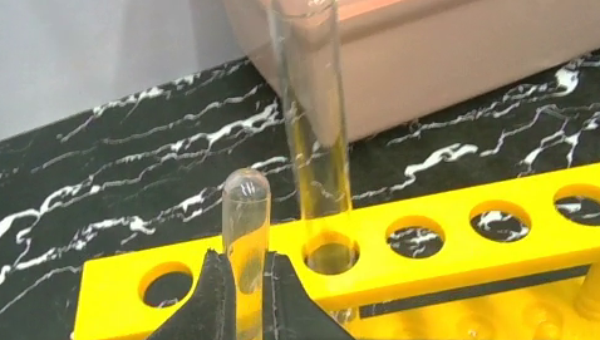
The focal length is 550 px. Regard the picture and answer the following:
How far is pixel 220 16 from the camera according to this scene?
20.74 inches

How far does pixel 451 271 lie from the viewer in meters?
0.191

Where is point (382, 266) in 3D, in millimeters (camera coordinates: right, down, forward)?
(29, 35, 196)

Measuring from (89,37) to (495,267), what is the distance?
0.426 m

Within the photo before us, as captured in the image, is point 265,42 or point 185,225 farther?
point 265,42

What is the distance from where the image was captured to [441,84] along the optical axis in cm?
37.4

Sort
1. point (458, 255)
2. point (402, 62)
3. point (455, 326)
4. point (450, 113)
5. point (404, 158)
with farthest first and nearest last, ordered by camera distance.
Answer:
point (450, 113)
point (404, 158)
point (402, 62)
point (455, 326)
point (458, 255)

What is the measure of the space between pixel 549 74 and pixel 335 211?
304 mm

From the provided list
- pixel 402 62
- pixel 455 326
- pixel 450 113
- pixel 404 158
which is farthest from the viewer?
pixel 450 113

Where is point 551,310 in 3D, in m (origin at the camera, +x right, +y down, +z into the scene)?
(0.118, 0.066, 0.260)

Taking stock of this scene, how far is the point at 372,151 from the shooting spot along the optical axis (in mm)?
383

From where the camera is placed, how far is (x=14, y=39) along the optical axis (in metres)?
0.466

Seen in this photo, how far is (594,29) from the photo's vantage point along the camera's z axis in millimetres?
407

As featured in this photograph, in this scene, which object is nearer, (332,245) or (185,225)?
(332,245)

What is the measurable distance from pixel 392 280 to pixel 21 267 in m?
0.261

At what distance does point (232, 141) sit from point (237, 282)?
11.60 inches

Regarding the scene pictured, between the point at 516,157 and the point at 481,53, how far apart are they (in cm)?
7.2

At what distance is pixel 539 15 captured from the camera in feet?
1.213

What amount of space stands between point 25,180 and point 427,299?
1.014ft

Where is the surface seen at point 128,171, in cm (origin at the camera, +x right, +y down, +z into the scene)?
(-12.8, 0.1, 39.8)

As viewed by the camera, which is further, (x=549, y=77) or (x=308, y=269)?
(x=549, y=77)

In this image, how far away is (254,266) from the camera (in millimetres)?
131

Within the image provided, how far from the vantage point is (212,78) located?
48.0cm
